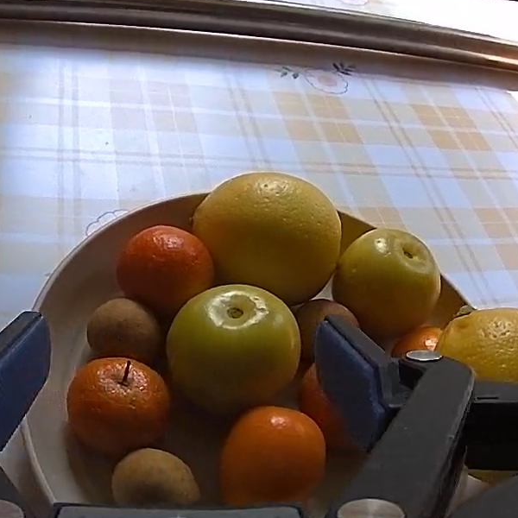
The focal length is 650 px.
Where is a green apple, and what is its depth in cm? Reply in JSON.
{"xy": [232, 343], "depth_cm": 21.1}
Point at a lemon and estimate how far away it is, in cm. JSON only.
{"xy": [270, 230], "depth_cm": 25.0}
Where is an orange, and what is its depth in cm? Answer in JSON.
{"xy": [275, 448], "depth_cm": 19.2}
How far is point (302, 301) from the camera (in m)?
0.256
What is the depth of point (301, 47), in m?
0.467
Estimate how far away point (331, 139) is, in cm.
38.8
